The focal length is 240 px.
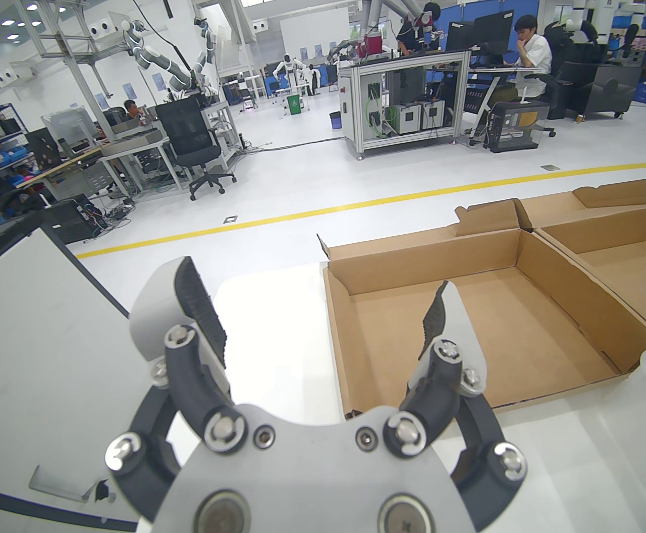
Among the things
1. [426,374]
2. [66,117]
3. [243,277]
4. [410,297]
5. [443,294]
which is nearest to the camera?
[426,374]

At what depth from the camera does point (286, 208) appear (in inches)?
89.41

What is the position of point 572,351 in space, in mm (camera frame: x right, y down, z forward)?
(310, 98, 266)

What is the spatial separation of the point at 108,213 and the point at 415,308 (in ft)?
12.703

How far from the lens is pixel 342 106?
9.711ft

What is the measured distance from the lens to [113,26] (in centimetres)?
298.1

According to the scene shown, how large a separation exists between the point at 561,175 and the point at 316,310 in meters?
2.750

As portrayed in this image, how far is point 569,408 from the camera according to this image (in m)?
0.226

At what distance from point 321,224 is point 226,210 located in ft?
3.728

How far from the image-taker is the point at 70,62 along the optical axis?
278.4 cm

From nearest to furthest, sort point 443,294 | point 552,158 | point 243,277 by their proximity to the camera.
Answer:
1. point 443,294
2. point 243,277
3. point 552,158

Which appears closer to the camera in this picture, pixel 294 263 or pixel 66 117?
pixel 294 263

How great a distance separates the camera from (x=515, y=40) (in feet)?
7.737

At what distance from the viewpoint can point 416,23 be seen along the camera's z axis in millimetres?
2458

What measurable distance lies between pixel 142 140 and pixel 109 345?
134.46 inches

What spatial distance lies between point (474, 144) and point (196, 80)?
3.657 metres

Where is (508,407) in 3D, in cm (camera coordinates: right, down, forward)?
(20.4, 14.4, 23.9)

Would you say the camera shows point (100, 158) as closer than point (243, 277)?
No

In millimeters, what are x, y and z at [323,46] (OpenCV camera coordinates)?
(194, -5185, 5332)

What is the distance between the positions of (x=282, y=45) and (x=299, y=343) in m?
7.506

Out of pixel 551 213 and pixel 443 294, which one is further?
pixel 551 213

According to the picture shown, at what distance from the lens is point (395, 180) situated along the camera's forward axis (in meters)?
2.315

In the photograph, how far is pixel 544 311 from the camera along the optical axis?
12.42 inches
